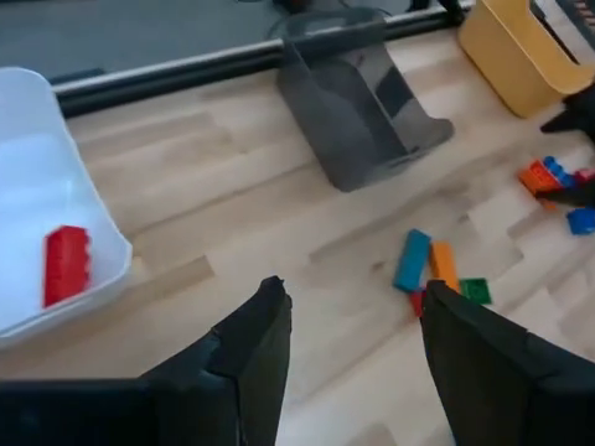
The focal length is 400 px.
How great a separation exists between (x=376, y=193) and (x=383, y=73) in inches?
6.27

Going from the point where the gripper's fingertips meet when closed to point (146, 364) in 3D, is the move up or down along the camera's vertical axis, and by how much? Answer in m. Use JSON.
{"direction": "down", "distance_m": 0.102}

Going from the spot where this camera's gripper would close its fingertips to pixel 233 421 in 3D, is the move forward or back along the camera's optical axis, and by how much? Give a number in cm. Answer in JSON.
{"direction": "back", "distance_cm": 5.0}

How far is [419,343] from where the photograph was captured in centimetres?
42.3

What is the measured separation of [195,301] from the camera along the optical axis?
0.381m

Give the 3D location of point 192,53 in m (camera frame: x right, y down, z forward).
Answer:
(-0.386, -0.627, 1.513)

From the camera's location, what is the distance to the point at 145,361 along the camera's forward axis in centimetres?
35.2

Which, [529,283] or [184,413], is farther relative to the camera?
[529,283]

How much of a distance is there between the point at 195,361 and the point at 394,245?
16.43 inches

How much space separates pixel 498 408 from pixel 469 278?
442mm

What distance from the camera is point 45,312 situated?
0.283m

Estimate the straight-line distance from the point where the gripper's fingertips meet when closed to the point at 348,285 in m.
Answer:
0.325

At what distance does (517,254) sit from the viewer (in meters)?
0.505

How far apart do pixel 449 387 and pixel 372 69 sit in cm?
50.3

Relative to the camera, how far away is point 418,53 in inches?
23.42

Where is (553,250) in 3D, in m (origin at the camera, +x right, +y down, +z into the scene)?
(0.349, 0.038, 0.524)

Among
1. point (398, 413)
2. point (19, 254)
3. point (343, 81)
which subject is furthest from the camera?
point (343, 81)

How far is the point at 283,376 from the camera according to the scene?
92mm

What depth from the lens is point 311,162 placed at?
47.2 cm

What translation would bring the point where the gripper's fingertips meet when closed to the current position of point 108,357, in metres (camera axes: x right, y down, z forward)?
(-0.176, 0.094, 0.238)

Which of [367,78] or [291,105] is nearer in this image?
[291,105]

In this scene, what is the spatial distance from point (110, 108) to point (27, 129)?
0.260 feet

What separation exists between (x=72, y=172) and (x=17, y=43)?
1.302m

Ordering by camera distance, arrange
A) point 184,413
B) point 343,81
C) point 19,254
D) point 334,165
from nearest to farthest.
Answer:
point 184,413 < point 19,254 < point 334,165 < point 343,81

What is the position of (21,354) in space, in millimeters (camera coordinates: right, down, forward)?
(-221, 106, 332)

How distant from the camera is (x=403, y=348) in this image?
16.41 inches

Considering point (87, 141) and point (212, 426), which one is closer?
point (212, 426)
